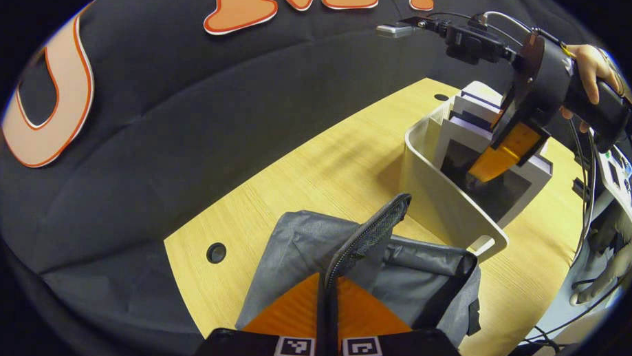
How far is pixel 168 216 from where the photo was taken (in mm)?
457

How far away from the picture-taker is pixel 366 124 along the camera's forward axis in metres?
0.632

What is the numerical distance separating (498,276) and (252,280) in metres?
0.492

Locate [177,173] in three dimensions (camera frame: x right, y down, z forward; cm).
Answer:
(-29.3, -1.4, 40.2)

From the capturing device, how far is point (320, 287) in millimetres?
116

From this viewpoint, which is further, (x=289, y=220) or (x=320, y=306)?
(x=289, y=220)

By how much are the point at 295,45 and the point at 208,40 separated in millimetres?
172

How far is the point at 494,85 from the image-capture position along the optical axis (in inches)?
30.49

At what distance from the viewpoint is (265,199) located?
0.520 meters

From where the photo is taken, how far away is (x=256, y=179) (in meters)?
0.567

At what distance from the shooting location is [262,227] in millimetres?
470

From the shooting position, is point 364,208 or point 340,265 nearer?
point 340,265

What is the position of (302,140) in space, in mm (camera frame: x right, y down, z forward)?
(-36, -120, 601)

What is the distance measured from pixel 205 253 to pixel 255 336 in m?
0.479

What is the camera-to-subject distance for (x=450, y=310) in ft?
0.797

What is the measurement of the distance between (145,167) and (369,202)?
478mm

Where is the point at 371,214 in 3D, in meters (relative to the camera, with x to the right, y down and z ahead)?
(0.118, 0.087, 0.447)

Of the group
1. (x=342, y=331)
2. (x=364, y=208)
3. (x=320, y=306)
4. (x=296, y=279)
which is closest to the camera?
(x=342, y=331)

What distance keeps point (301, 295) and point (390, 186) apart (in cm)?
41.7

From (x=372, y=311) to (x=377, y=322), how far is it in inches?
0.41

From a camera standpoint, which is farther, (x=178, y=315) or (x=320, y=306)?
(x=178, y=315)

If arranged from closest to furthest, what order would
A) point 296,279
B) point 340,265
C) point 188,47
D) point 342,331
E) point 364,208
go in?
point 342,331 → point 340,265 → point 188,47 → point 296,279 → point 364,208

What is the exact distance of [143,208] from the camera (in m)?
0.387
